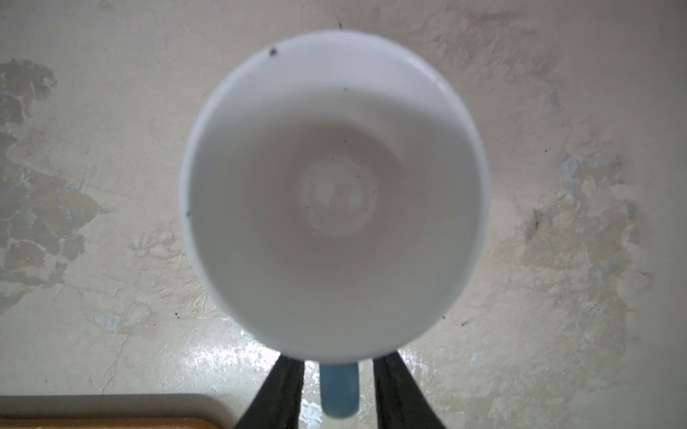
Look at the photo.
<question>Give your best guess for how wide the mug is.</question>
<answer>8.0 cm</answer>
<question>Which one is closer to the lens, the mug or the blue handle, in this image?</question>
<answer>the blue handle</answer>
